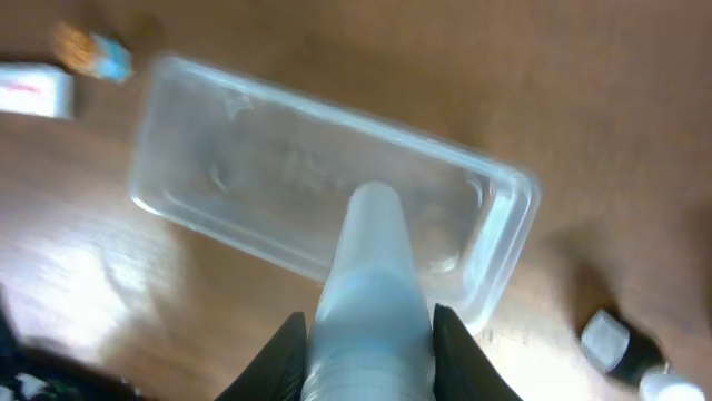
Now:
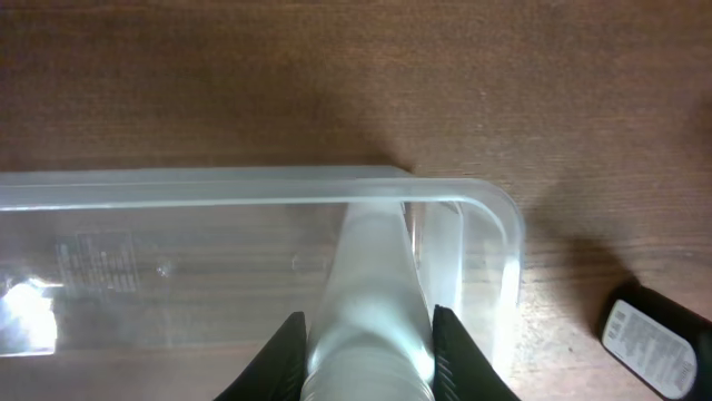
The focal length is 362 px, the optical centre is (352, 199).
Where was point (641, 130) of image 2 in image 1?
[646, 212]
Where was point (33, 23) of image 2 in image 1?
[339, 46]
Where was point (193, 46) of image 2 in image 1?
[406, 79]
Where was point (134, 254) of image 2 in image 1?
[327, 170]
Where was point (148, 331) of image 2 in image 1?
[312, 216]
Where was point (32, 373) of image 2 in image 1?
[245, 214]
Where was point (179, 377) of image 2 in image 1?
[315, 250]
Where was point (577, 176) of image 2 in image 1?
[595, 224]
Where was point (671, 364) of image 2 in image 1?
[613, 350]
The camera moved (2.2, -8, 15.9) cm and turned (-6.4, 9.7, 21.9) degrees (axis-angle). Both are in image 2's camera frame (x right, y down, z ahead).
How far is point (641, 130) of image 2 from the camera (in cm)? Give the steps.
In image 1: (646, 212)
Lens distortion: small
With the camera's turn undone = (646, 212) rotated by (6.4, -9.7, -21.9) degrees = (539, 83)
Shift in x = 539 − 641 = -102 px
Pixels from centre = 539 − 352 = 187 px
Depth = (focal length × move right − pixels from centre × move ahead) / shift = (362 × 2.2 − 187 × 15.9) / (-102) = (796.4 − 2973.3) / (-102) = -2176.9 / (-102) = 21.3 cm
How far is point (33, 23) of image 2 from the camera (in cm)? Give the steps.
In image 1: (339, 46)
Lens distortion: small
With the camera's turn undone = (339, 46) rotated by (6.4, -9.7, -21.9) degrees = (205, 20)
Shift in x = 205 − 33 = 172 px
Pixels from centre = 205 − 352 = -147 px
Depth = (focal length × move right − pixels from centre × move ahead) / shift = (362 × 2.2 − (-147) × 15.9) / 172 = (796.4 − (-2337.3)) / 172 = 3133.7 / 172 = 18.2 cm
